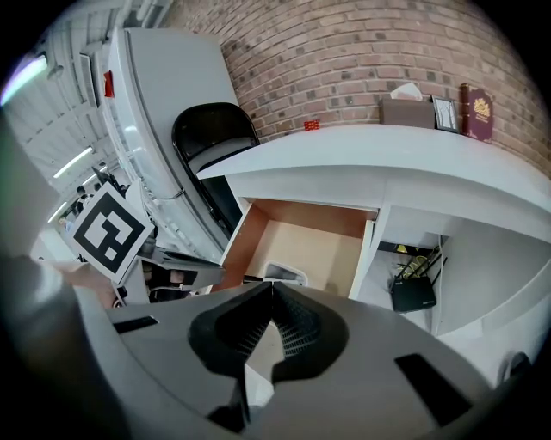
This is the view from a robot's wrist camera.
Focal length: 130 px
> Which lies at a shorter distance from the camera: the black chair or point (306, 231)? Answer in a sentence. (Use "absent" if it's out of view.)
That's point (306, 231).
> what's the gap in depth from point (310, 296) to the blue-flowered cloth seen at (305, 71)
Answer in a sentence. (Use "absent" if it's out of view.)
absent
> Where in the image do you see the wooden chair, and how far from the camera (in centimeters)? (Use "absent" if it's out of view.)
absent
